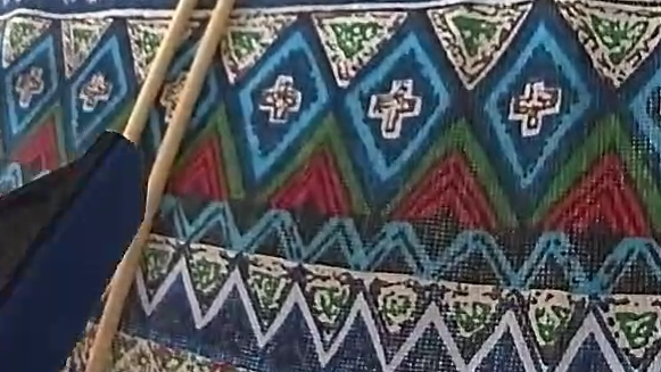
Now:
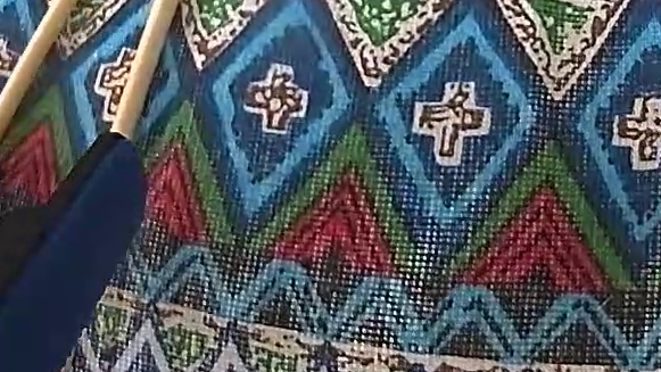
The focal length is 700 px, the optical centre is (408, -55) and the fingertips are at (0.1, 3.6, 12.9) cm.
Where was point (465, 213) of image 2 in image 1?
[399, 169]
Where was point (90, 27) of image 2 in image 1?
[161, 61]
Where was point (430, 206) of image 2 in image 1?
[377, 166]
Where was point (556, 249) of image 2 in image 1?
[461, 195]
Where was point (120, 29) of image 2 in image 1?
[179, 60]
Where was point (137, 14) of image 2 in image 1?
[190, 49]
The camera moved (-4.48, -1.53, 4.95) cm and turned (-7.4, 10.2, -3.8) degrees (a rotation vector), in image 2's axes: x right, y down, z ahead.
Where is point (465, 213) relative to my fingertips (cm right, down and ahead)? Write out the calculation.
Same point in image 1: (399, 169)
Lens distortion: noticeable, but triangulation still works here
Without the rotation = (399, 169) rotated by (7.4, -10.2, 3.8) degrees = (263, 71)
Disparity in x = 263 − 465 = -202 px
Pixels from centre = 263 − 408 = -145 px
Depth = (focal length × move right − pixels from centre × move ahead) ÷ disparity = (700 × (-4.48) − (-145) × 4.95) ÷ (-202) = (-3136 − (-717.75)) ÷ (-202) = -2418.25 ÷ (-202) = 12.0 cm
Right of the camera ≈ 1.0 cm
Down from the camera ≈ 4.9 cm
From the fingertips = (right, down, depth) − fingertips = (1.0, 4.9, 12.0) − (0.1, 3.6, 12.9) = (0.9, 1.3, -0.9) cm
Between the fingers? yes
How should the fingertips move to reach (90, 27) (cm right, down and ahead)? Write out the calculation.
Same point in image 1: (161, 61)
Lens distortion: noticeable, but triangulation still works here
Without the rotation = (161, 61) rotated by (7.4, -10.2, 3.8) degrees = (9, -47)
Disparity in x = 9 − 90 = -81 px
Pixels from centre = 9 − 408 = -399 px
Depth = (focal length × move right − pixels from centre × move ahead) ÷ disparity = (700 × (-4.48) − (-399) × 4.95) ÷ (-81) = (-3136 − (-1975.05)) ÷ (-81) = -1160.95 ÷ (-81) = 14.3 cm
Right of the camera ≈ -7.1 cm
Down from the camera ≈ 1.8 cm
From the fingertips = (right, down, depth) − fingertips = (-7.1, 1.8, 14.3) − (0.1, 3.6, 12.9) = (-7.2, -1.8, 1.4) cm
Between the fingers? no
